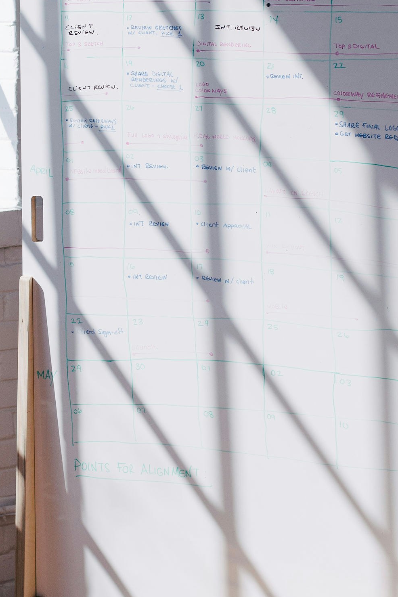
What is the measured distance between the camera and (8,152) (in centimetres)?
327

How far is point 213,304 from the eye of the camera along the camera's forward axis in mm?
2850

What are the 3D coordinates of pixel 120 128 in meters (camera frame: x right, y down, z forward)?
(-0.16, -0.34, 2.84)

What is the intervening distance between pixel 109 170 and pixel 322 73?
468 mm

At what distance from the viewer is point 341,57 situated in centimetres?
271

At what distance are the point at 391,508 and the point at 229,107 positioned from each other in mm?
819

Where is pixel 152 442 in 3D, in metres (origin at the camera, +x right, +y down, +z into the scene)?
(-0.09, 0.28, 2.91)

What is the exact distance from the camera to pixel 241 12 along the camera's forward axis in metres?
2.75

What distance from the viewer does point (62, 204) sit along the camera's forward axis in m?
2.89

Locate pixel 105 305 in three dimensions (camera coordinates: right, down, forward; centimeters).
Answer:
(-19, 1, 289)

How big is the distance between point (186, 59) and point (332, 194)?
0.39 meters

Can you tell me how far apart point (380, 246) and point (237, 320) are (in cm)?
32

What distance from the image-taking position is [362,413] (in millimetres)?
2792

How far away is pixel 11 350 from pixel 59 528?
523 millimetres

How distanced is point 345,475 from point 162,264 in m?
0.53

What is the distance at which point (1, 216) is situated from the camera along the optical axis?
10.6 feet

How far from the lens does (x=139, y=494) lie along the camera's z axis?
9.58 ft

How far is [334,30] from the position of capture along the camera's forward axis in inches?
107
